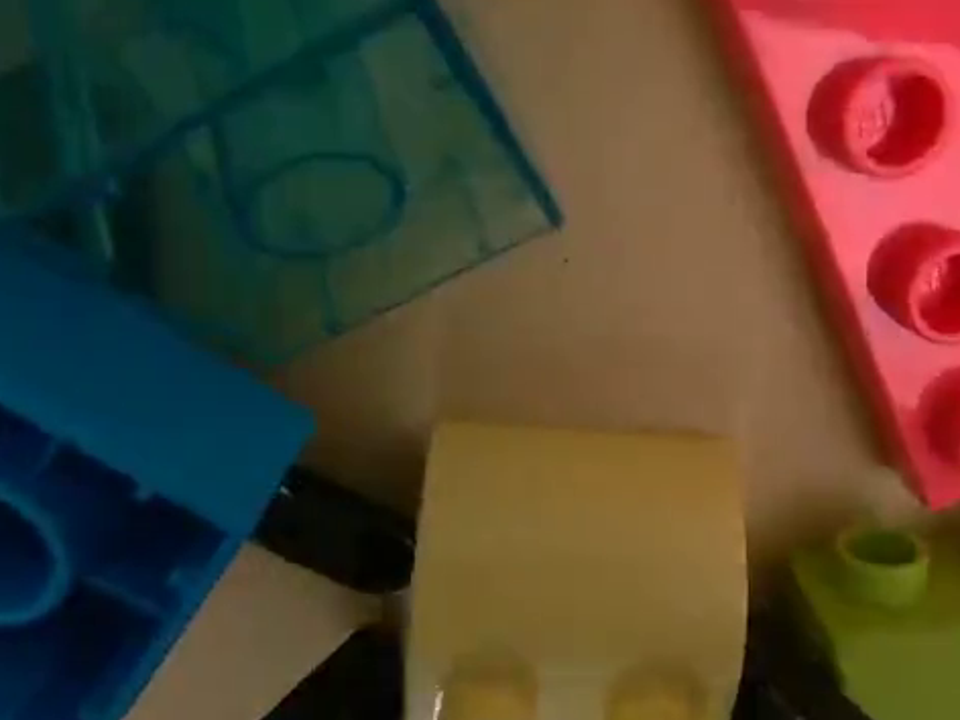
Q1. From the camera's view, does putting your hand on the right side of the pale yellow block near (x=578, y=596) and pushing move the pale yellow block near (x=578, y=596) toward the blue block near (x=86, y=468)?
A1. yes

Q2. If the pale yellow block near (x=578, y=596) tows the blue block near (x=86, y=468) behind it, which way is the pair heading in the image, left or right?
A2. right

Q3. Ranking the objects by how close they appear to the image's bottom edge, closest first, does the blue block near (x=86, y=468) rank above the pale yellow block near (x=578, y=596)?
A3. no

